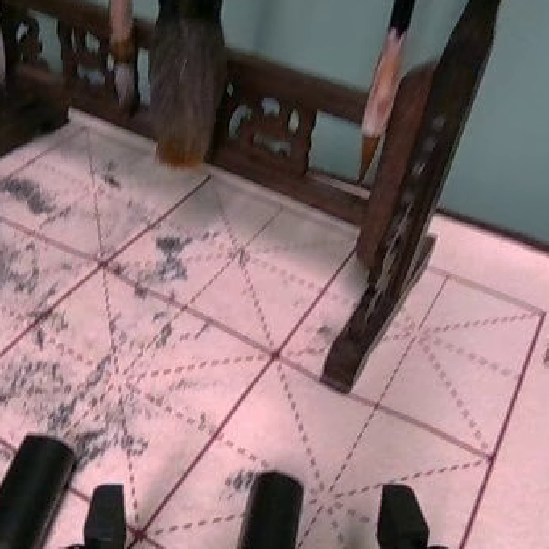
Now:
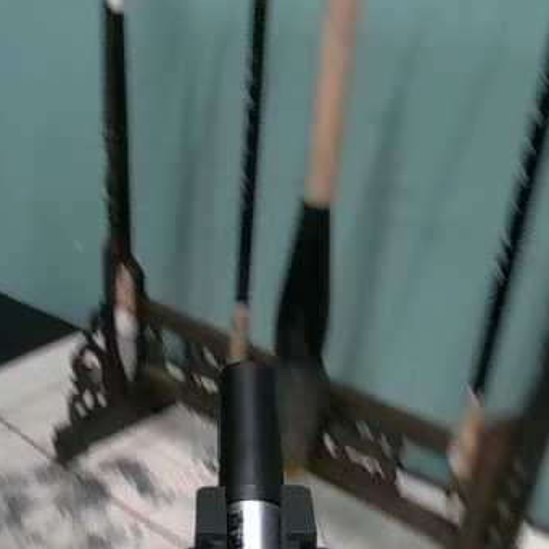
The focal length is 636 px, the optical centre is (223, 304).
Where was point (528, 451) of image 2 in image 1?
[450, 100]
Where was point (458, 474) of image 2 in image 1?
[371, 135]
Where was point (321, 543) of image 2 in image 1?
[230, 244]
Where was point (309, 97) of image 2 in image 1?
out of view
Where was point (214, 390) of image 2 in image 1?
[100, 81]
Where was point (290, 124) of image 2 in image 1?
out of view
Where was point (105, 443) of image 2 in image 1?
out of view
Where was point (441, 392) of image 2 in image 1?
[357, 79]
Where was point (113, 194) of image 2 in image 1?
out of view
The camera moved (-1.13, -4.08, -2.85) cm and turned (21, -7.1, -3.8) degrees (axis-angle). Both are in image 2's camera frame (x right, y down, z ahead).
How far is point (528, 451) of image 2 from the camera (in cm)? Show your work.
Same point in image 1: (450, 100)
Lens distortion: small
Corrected for the turn = (450, 100) rotated by (-21, 7.1, 3.8) degrees = (537, 354)
Parallax in y = 354 - 451 = -97 px
Pixels from centre = 354 - 304 = 50 px
Depth = (focal length · move down - pixels from centre · move ahead) / parallax = (636 · (-4.08) - 50 · (-2.85)) / (-97) = (-2594.88 - (-142.5)) / (-97) = -2452.38 / (-97) = 25.3 cm
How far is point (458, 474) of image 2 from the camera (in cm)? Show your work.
Same point in image 1: (371, 135)
Lens distortion: small
Corrected for the turn = (371, 135) rotated by (-21, 7.1, 3.8) degrees = (456, 383)
Parallax in y = 383 - 474 = -91 px
Pixels from centre = 383 - 304 = 79 px
Depth = (focal length · move down - pixels from centre · move ahead) / parallax = (636 · (-4.08) - 79 · (-2.85)) / (-91) = (-2594.88 - (-225.15)) / (-91) = -2369.73 / (-91) = 26.0 cm
